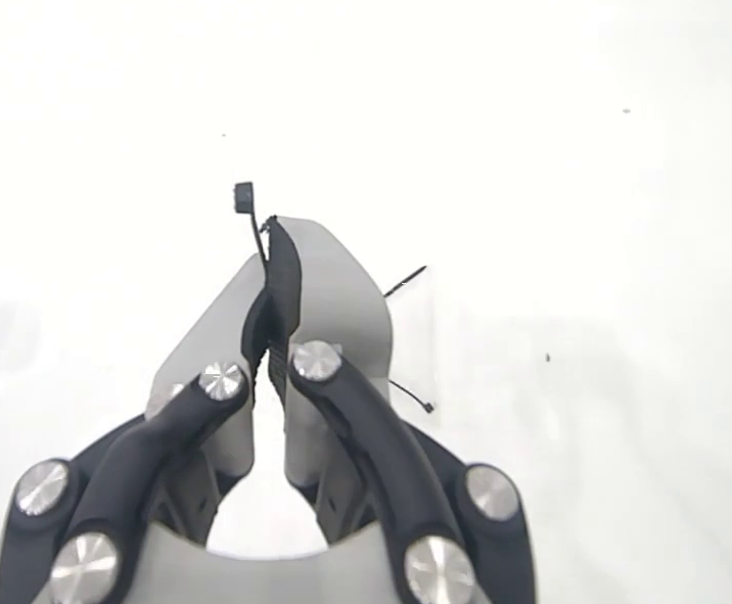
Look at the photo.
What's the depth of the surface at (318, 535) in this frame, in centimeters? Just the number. 25.3
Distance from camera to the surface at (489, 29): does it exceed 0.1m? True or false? True
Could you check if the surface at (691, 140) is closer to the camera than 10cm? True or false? False
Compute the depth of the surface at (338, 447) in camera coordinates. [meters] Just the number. 0.083
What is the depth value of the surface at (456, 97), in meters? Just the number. 0.278
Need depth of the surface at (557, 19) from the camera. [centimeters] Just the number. 27.2
